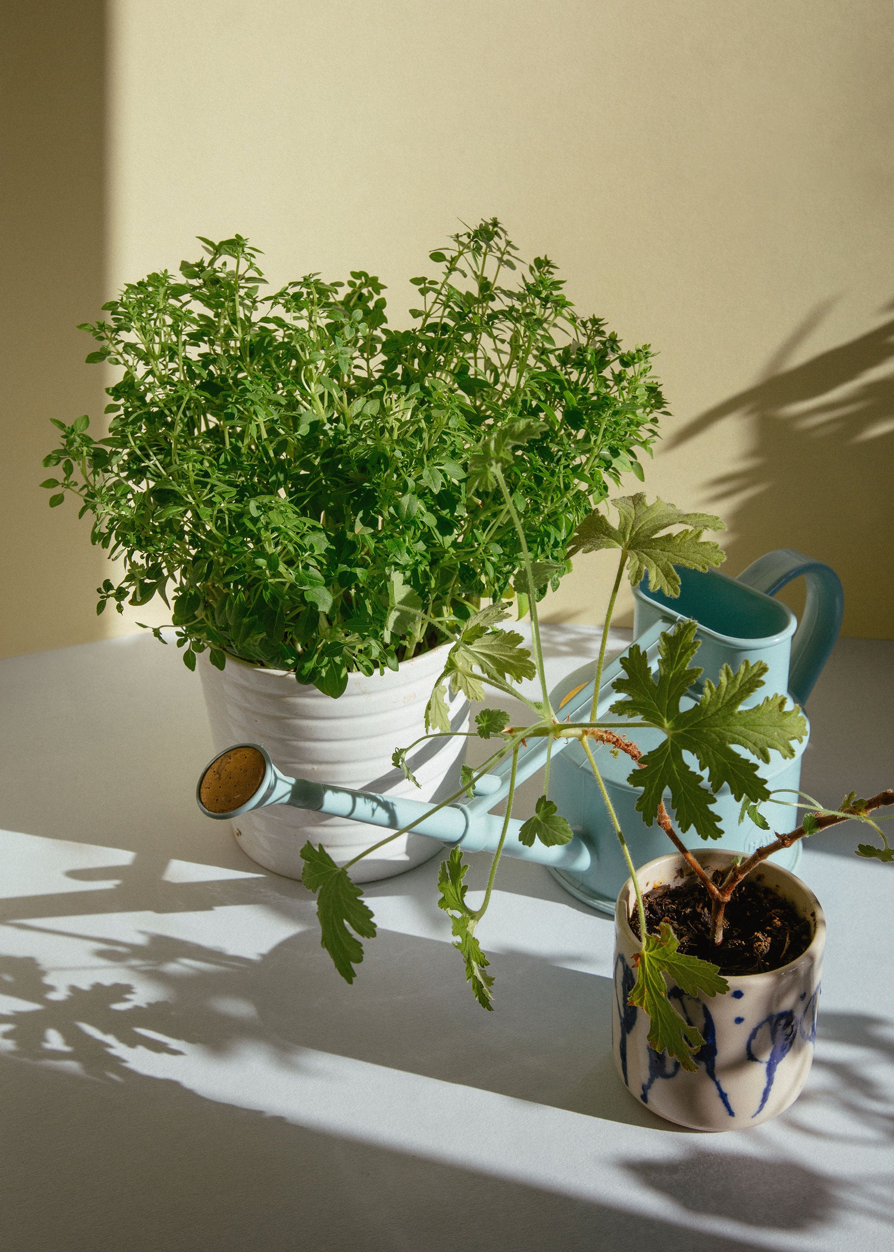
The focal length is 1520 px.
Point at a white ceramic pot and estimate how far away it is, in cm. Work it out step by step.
Position in the image: (725, 1023)
Edges: (718, 1128), (730, 853)
Apparent span = √((730 − 718)² + (1128 − 853)²) = 275 px
True span ≈ 12.1 cm
Depth = focal length × true span ÷ apparent span = 1520 × 12.1 ÷ 275 = 66.9 cm
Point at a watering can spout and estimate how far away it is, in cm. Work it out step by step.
Position in the image: (391, 811)
Edges: (203, 774), (590, 853)
Apparent span = √((590 − 203)² + (853 − 774)²) = 395 px
True span ≈ 18.0 cm
Depth = focal length × true span ÷ apparent span = 1520 × 18.0 ÷ 395 = 69.3 cm
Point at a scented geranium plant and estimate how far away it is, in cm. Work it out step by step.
Position in the image: (632, 710)
Edges: (638, 495), (652, 1046)
Apparent span = √((652 − 638)² + (1046 − 495)²) = 551 px
True span ≈ 22.6 cm
Depth = focal length × true span ÷ apparent span = 1520 × 22.6 ÷ 551 = 62.3 cm
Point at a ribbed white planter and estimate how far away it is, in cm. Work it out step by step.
Position in the image: (335, 754)
Edges: (209, 719), (457, 789)
Apparent span = √((457 − 209)² + (789 − 719)²) = 258 px
True span ≈ 13.4 cm
Depth = focal length × true span ÷ apparent span = 1520 × 13.4 ÷ 258 = 78.9 cm
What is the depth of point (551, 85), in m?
1.015
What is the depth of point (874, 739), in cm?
98.2
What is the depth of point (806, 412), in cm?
106.8
